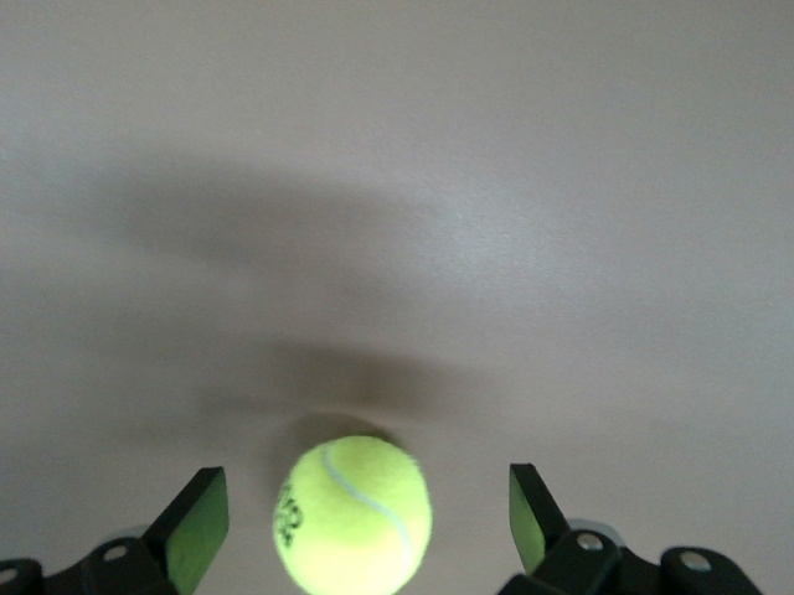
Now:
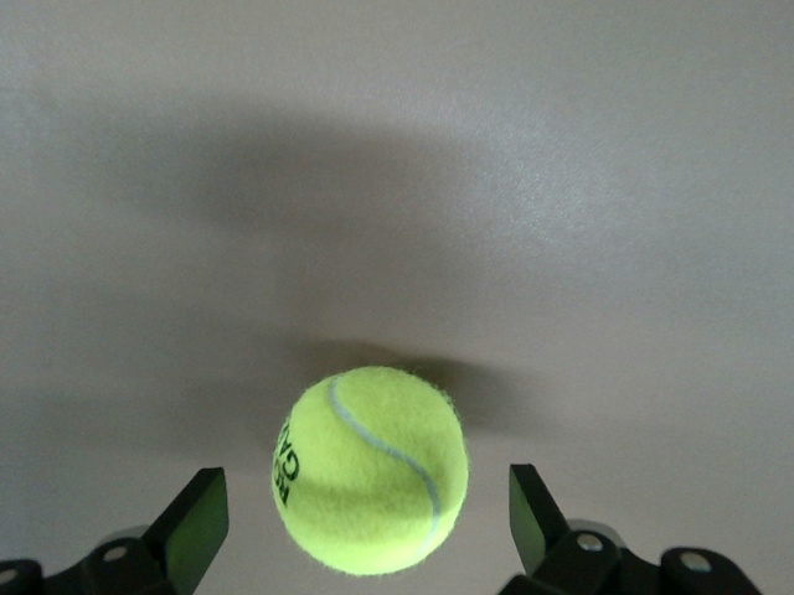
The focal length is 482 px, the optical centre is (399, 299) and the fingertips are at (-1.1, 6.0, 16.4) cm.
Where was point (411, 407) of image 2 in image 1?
[387, 469]
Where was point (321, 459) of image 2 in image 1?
[319, 512]
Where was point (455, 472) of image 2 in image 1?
[422, 519]
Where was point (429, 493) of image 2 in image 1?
[404, 536]
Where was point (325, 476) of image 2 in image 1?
[322, 525]
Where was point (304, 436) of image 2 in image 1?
[305, 494]
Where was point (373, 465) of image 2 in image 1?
[359, 515]
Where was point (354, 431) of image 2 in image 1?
[344, 489]
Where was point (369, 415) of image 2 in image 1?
[355, 476]
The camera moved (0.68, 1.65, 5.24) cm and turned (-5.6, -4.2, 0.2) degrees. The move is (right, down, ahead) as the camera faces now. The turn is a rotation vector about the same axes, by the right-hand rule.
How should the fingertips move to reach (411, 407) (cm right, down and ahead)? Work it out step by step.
Match in image 1: (387, 469)
Lens distortion: small
Corrected for the turn = (387, 469) rotated by (5.6, 4.2, -0.2) degrees = (423, 418)
Shift in x = 423 − 411 = 12 px
Pixels from centre = 423 − 399 = 24 px
Depth = (focal length × move right − pixels from centre × move ahead) / shift = (482 × 0.68 − 24 × 5.24) / 12 = (327.76 − 125.76) / 12 = 202 / 12 = 16.8 cm
Right of the camera = (x − centre x) × depth / focal length = (411 − 399) × 16.8 / 482 = 0.4 cm
Down from the camera = (y − centre y) × depth / focal length = (407 − 299) × 16.8 / 482 = 3.8 cm
Offset = (right, down, depth) − fingertips = (0.4, 3.8, 16.8) − (-1.1, 6.0, 16.4) = (1.5, -2.2, 0.4) cm
Would closing now pinch that exact spot? no
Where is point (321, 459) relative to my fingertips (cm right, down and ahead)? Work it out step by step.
Match in image 1: (319, 512)
Lens distortion: small
Corrected for the turn = (319, 512) rotated by (5.6, 4.2, -0.2) degrees = (358, 456)
Shift in x = 358 − 321 = 37 px
Pixels from centre = 358 − 399 = -41 px
Depth = (focal length × move right − pixels from centre × move ahead) / shift = (482 × 0.68 − (-41) × 5.24) / 37 = (327.76 − (-214.84)) / 37 = 542.6 / 37 = 14.7 cm
Right of the camera = (x − centre x) × depth / focal length = (321 − 399) × 14.7 / 482 = -2.4 cm
Down from the camera = (y − centre y) × depth / focal length = (459 − 299) × 14.7 / 482 = 4.9 cm
Offset = (right, down, depth) − fingertips = (-2.4, 4.9, 14.7) − (-1.1, 6.0, 16.4) = (-1.3, -1.1, -1.7) cm
Would closing now pinch that exact spot? maybe
